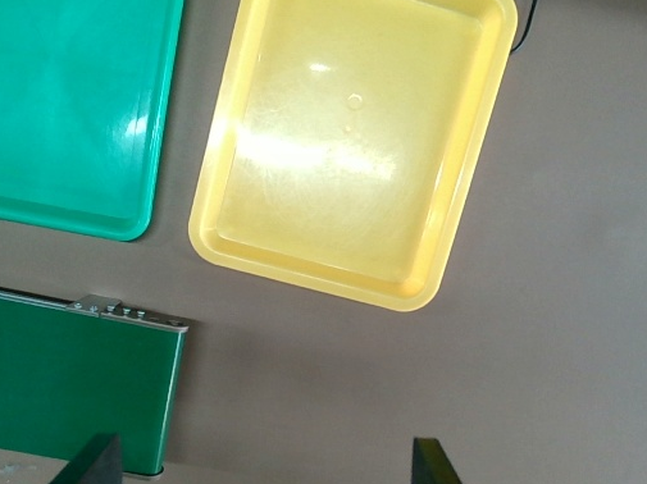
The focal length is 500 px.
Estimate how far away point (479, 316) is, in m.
0.547
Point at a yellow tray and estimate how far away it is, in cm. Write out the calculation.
Pixel: (360, 133)
Edge pixels: (221, 88), (477, 153)
Apparent size = √((477 - 221)² + (153 - 88)²) = 264 px
Real size ≈ 26.2 cm
Distance from the camera = focal length × real size / apparent size = 500 × 26.2 / 264 = 49.6 cm
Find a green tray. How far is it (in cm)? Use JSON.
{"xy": [37, 86], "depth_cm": 50.2}
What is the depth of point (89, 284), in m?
0.533
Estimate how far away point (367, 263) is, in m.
0.535
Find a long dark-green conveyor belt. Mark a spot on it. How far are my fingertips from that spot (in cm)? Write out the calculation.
Where the fingertips would meet: at (271, 448), depth ≈ 16.4 cm
Long dark-green conveyor belt: at (19, 368), depth ≈ 47.1 cm
Forward = object depth - fingertip depth = 47.1 - 16.4 = 30.7 cm
Right of the fingertips ≈ -26.1 cm
Down from the fingertips ≈ 3.6 cm
Total distance = √(forward² + right² + down²) = √(30.7² + (-26.1)² + 3.6²) = 40.5 cm
